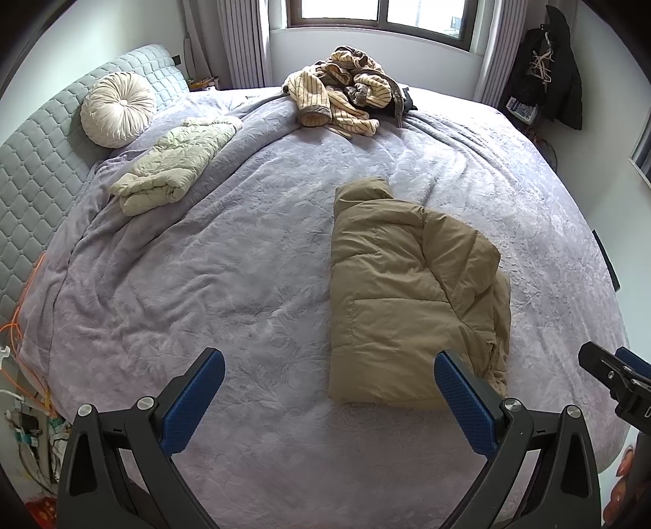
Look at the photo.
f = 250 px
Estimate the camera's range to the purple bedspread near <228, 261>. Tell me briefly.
In camera coordinates, the purple bedspread near <228, 261> has a depth of 0.473 m.

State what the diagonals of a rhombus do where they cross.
They bisect each other at right angles.

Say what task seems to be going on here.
Folding clothes on a bed

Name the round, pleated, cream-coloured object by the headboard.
It is a round cushion.

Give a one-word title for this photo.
Bedroom

